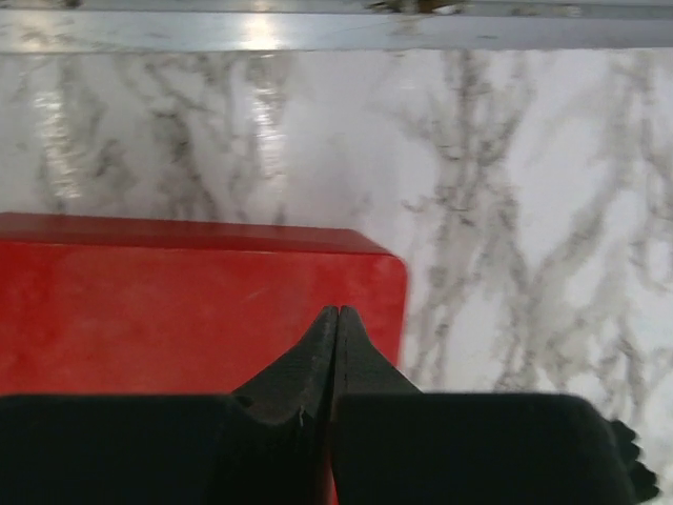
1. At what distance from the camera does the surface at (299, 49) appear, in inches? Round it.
I'd say 10 inches.
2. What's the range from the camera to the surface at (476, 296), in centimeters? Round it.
It's about 31 centimeters away.
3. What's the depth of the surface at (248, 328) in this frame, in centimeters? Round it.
About 20 centimeters from the camera.
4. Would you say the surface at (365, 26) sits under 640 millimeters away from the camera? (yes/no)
Yes
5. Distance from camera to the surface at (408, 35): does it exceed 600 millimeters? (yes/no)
No
